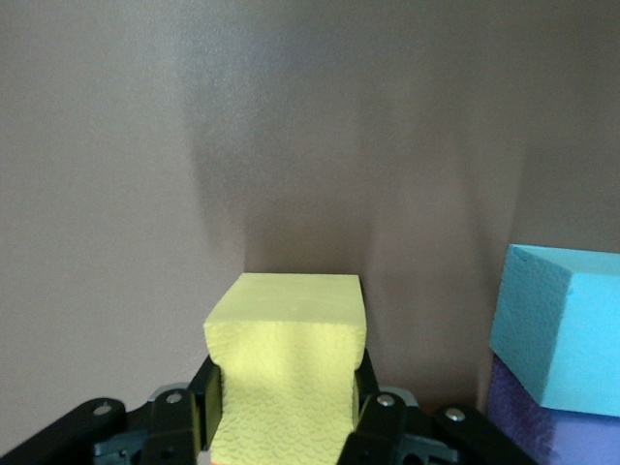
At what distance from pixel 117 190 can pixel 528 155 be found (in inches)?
8.16

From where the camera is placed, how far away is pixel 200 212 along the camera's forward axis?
0.622ft

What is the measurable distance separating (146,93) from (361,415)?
16.7 cm

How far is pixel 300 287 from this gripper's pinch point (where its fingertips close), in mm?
40

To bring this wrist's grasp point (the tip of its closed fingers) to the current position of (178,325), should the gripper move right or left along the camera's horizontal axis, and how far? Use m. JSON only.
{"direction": "left", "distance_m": 0.062}

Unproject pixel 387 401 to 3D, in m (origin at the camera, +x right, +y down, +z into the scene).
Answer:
(0.023, 0.051, 0.115)

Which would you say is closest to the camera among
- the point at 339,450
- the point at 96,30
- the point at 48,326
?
the point at 339,450

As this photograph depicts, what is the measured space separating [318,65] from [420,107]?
5.4 centimetres

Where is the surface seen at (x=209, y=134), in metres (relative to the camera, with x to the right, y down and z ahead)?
(-0.050, -0.050, 0.182)

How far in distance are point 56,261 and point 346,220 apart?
5.93 inches

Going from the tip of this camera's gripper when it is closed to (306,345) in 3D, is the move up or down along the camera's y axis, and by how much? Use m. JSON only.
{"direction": "up", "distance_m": 0.022}

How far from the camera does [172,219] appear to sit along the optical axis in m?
0.19

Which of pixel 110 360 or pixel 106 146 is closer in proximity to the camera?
pixel 106 146

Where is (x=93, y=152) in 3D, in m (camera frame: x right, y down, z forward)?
(-0.108, -0.041, 0.182)

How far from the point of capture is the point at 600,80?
0.600 ft

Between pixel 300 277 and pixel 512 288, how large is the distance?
0.11 meters

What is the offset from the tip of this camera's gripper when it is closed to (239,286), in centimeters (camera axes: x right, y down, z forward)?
(-2.4, -3.9, 0.9)

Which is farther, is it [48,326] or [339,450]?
[48,326]

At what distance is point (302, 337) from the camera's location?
138 millimetres

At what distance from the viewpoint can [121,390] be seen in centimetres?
20.6

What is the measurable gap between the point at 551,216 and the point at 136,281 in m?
0.22

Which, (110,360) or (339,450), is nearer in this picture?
(339,450)

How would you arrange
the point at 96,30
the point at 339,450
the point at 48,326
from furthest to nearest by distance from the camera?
1. the point at 48,326
2. the point at 96,30
3. the point at 339,450

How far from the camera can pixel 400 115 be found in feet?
0.60

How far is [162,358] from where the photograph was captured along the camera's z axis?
204 millimetres

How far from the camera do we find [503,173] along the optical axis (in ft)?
0.62

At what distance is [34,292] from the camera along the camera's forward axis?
194mm
